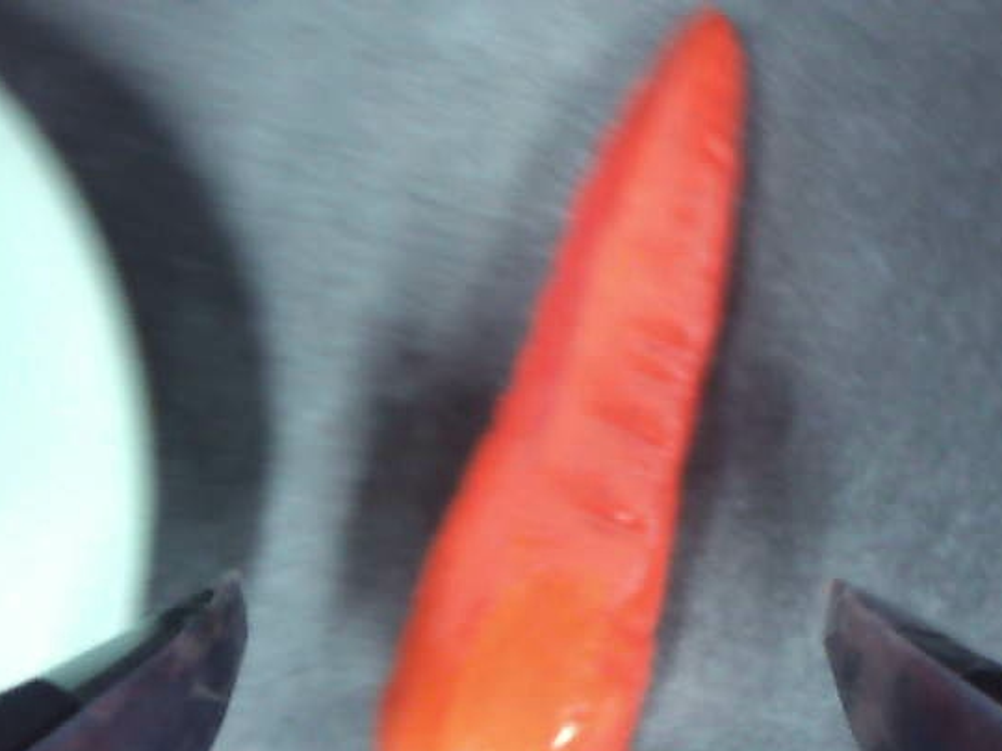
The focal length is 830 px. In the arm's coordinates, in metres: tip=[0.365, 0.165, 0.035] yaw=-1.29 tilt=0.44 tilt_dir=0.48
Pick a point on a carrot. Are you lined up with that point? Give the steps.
Carrot: at (572, 521)
Spot straight below the gripper: (539, 603)
Gap right in the image: about 0.006 m
Gap up in the image: about 0.013 m
Image right, in the arm's axes = (cos(yaw), sin(yaw)) = (cos(-1.29), sin(-1.29)) = (0.277, -0.961)
Image up, in the arm's axes = (-sin(yaw), cos(yaw)) = (0.961, 0.277)
Move = gap right * image right + gap up * image up = 0.006 * (0.277, -0.961) + 0.013 * (0.961, 0.277) = (0.014, -0.002) m
New position = tip + move = (0.365, 0.165) + (0.014, -0.002) = (0.379, 0.163) m
Length of the move = sqrt(0.014^2 + (-0.002)^2) = 0.014 m
Lined up (within 0.02 m)? 0.014 < 0.02, so yes
